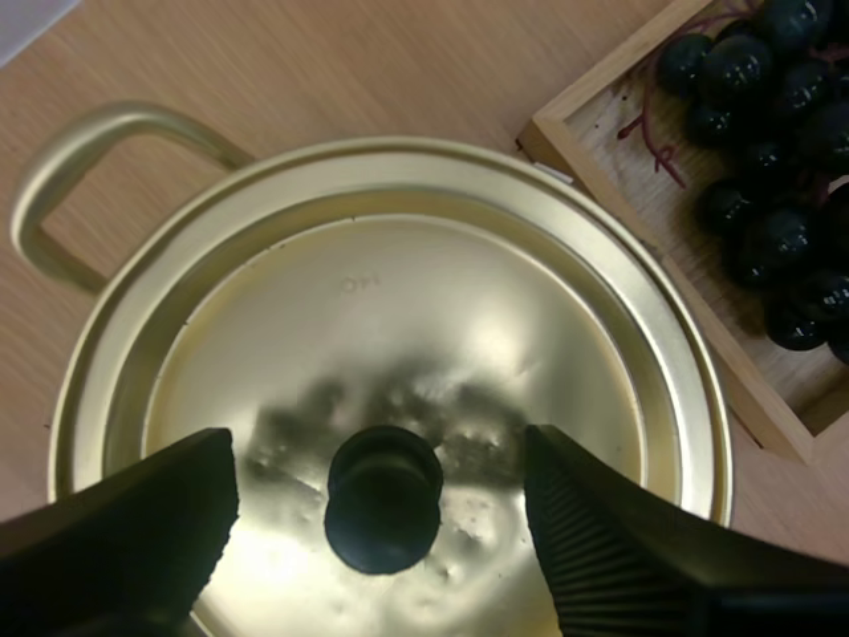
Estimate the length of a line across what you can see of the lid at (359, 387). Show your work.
Actual span: about 16.5 cm
Edge pixels: (64, 387), (717, 387)
Span in pixels = 717 - 64 = 653 px
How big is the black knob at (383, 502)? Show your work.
Actual span: about 3.1 cm
Edge pixels: (379, 573), (388, 426)
Span in pixels = sqrt((388 - 379)^2 + (573 - 426)^2) = 147 px
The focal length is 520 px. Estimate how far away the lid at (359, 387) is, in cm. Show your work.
Depth = focal length * actual span / span in pixels = 520 * 16.5 / 653 = 13.1 cm
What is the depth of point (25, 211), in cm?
11.0
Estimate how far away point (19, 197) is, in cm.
10.9
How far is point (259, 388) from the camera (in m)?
0.13
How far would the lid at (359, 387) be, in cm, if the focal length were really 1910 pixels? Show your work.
Depth = focal length * actual span / span in pixels = 1910 * 16.5 / 653 = 48.3 cm
